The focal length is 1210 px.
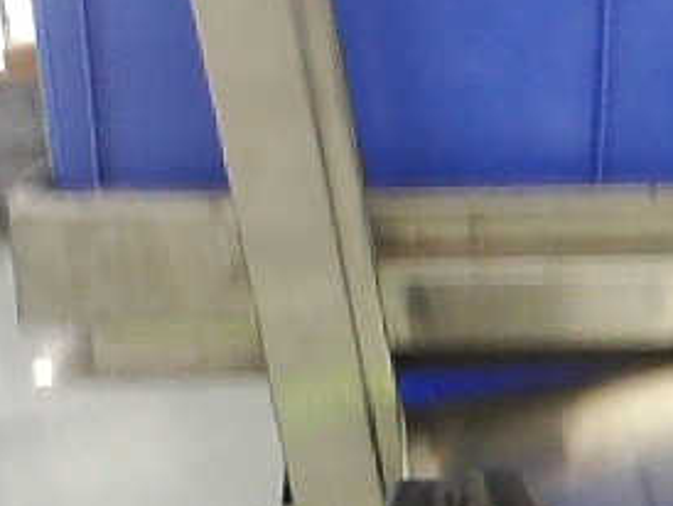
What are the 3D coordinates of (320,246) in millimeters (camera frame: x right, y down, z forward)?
(-8, -3, 618)

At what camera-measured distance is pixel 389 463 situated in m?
0.64

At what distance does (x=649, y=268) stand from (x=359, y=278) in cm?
15.4

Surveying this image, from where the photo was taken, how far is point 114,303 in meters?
0.68

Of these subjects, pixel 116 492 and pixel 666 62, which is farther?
pixel 116 492

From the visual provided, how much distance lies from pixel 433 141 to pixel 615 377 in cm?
17.8

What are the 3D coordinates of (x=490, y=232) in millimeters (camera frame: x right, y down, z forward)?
(85, -11, 667)

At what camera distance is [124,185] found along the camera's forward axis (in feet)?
2.39

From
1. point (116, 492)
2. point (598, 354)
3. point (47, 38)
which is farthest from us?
point (116, 492)

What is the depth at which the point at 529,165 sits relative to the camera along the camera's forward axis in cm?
71.4

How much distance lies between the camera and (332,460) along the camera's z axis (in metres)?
0.65

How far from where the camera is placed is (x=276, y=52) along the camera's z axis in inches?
23.40

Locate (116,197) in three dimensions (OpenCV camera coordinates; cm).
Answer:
(-11.9, -3.0, 67.7)

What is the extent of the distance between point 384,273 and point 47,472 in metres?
2.13

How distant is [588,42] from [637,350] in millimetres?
182

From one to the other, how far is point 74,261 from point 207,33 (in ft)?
0.52

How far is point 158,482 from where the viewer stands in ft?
8.14

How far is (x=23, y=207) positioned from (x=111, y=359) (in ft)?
0.33

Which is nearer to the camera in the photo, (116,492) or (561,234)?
(561,234)

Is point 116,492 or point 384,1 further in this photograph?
point 116,492

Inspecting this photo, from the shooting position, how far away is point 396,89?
0.69 meters

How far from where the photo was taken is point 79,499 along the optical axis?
8.114 feet

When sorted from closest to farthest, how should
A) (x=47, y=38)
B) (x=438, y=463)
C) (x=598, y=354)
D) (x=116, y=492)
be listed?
(x=438, y=463) < (x=598, y=354) < (x=47, y=38) < (x=116, y=492)
